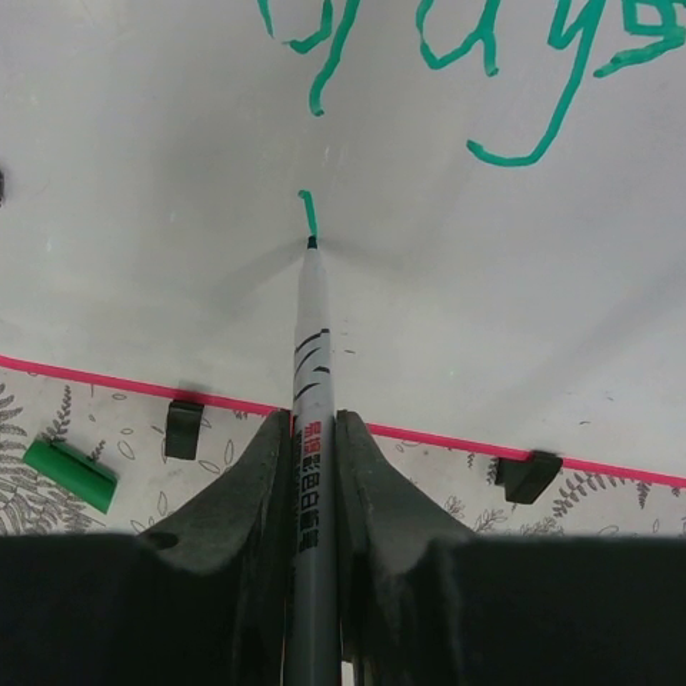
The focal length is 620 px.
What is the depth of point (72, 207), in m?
0.19
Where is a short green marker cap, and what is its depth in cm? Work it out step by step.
Location: (52, 458)
Opposite edges: (32, 444), (111, 495)
Size in pixels = √((111 - 32)² + (495 - 444)²) = 94 px
True size ≈ 3.9 cm
Depth = focal length · true size / size in pixels = 620 · 3.9 / 94 = 25.7 cm
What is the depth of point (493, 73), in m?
0.15
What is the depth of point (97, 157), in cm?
17.2
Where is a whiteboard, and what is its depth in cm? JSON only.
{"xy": [616, 203], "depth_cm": 17.1}
